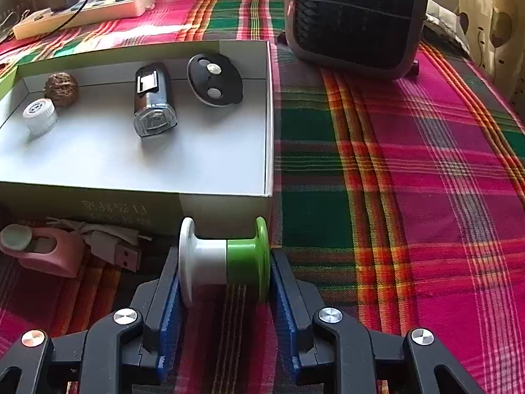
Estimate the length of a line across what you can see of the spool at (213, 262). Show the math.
Physical size ≈ 3.0 cm
Endpoints: (178, 262), (269, 262)
Apparent size = 269 - 178 = 91 px
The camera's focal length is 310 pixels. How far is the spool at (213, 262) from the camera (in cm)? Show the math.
Distance = focal length · physical size / apparent size = 310 · 3.0 / 91 = 10.2 cm
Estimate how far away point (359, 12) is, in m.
0.19
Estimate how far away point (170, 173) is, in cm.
18.0
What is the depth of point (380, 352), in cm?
6.6
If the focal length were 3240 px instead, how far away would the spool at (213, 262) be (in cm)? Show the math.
Distance = focal length · physical size / apparent size = 3240 · 3.0 / 91 = 106.8 cm
